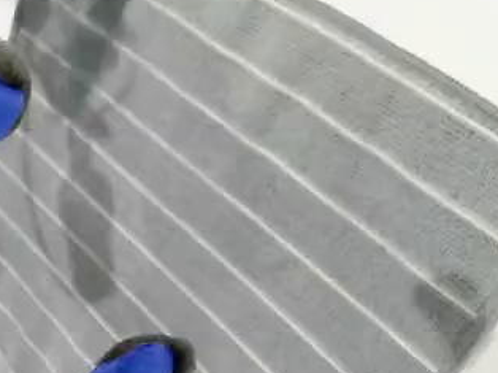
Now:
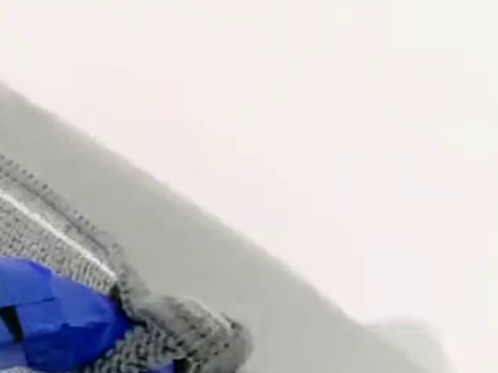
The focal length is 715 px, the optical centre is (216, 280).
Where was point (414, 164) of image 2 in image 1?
out of view
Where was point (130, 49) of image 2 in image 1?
out of view
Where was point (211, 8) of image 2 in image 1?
out of view
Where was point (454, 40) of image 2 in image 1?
out of view
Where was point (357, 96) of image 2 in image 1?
out of view
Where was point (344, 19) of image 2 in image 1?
out of view
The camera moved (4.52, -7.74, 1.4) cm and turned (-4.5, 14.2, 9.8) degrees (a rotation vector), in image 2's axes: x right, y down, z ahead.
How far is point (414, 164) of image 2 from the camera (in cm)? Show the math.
Match in image 1: out of view, so can't triangulate
Depth by eye ~ 17.7 cm
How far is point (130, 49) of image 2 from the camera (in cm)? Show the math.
Match in image 1: out of view, so can't triangulate
Depth by eye ~ 20.8 cm
